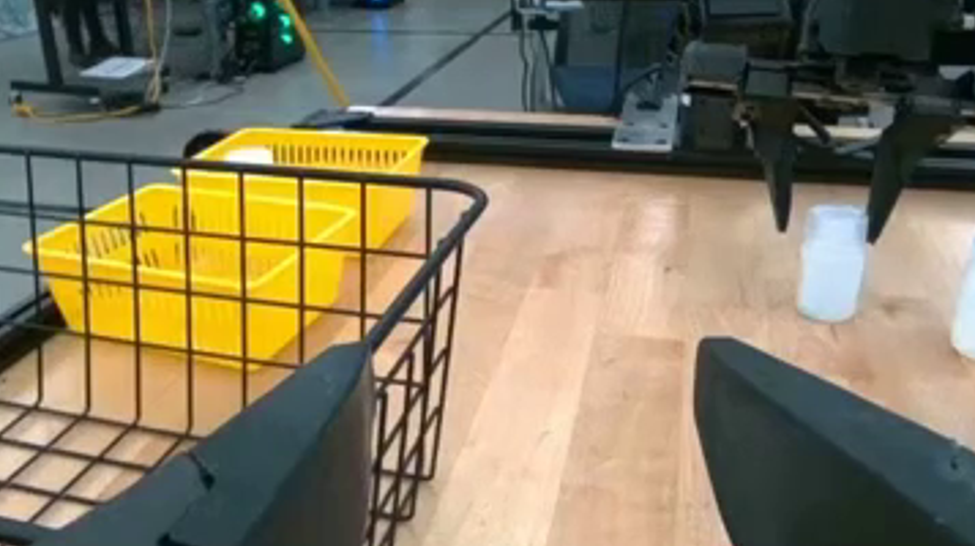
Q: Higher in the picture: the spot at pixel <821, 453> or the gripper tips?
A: the gripper tips
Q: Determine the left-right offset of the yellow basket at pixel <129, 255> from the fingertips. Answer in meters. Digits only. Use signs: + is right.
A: -0.200
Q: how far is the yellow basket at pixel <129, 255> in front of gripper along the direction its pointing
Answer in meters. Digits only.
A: 0.374
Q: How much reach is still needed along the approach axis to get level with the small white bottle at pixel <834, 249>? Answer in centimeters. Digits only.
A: 36.5
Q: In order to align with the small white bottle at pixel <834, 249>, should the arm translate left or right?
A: right
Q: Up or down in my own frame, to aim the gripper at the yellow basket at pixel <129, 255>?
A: down
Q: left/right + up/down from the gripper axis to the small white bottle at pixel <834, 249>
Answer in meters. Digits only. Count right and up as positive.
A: 0.202, -0.134
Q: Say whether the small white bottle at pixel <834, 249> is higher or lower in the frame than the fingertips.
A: higher
